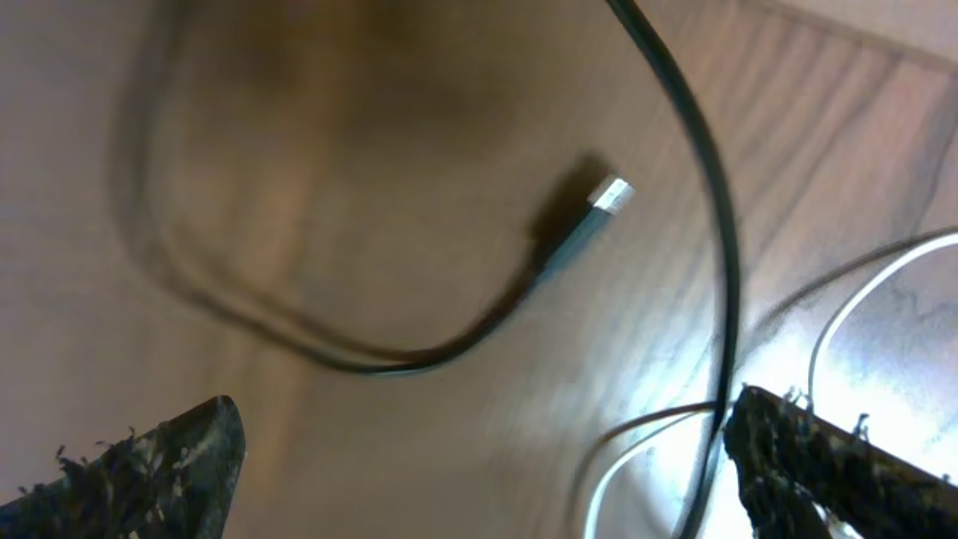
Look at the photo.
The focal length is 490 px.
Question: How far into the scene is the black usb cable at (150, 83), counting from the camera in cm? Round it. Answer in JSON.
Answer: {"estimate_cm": 19}

